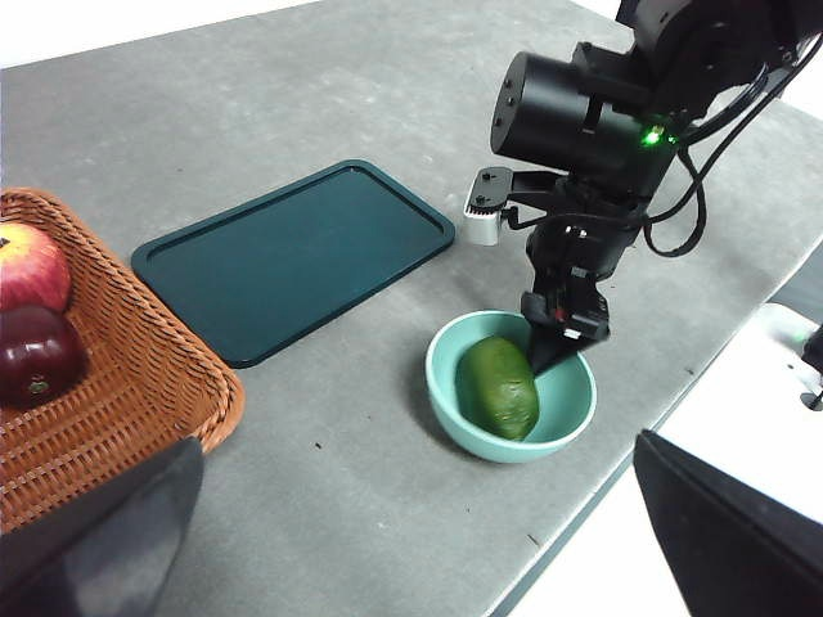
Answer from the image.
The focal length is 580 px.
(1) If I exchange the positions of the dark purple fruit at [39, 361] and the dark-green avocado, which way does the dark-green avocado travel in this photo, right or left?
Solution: left
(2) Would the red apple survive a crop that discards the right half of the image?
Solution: yes
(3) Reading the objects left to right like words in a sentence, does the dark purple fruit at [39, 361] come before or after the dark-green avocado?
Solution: before
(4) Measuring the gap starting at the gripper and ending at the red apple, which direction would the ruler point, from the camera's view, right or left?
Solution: left
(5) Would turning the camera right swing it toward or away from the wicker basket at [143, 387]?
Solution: away from
